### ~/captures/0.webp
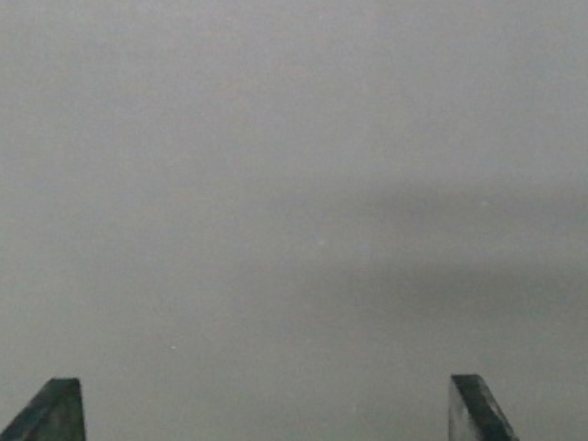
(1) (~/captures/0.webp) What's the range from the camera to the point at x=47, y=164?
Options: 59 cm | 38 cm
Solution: 59 cm
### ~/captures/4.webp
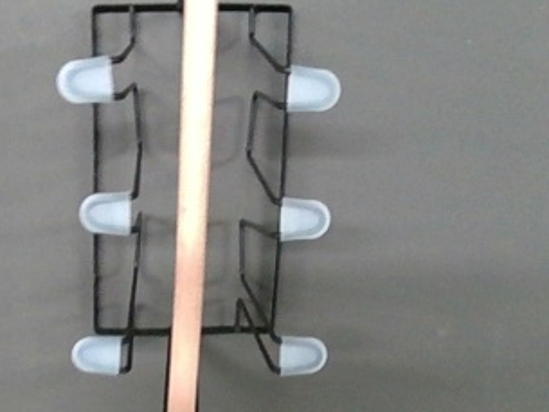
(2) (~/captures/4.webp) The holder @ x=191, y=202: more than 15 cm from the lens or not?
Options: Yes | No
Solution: Yes
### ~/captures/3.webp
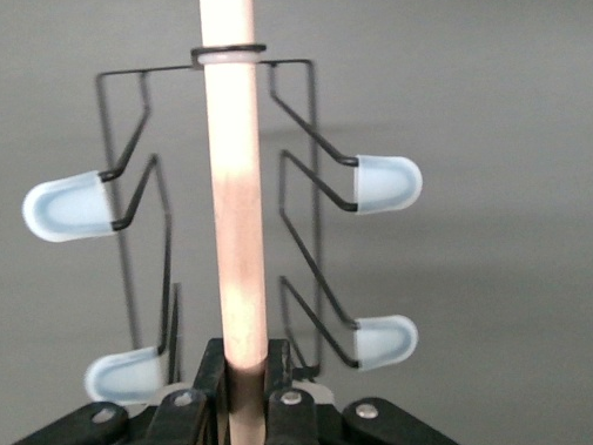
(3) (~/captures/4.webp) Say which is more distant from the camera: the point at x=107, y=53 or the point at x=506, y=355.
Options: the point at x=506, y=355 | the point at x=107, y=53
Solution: the point at x=506, y=355
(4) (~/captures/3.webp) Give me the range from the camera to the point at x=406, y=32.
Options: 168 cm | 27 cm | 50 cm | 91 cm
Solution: 50 cm
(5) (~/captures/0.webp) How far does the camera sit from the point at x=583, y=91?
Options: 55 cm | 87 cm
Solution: 55 cm
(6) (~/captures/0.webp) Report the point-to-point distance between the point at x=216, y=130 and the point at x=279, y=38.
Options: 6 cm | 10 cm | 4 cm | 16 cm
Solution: 10 cm
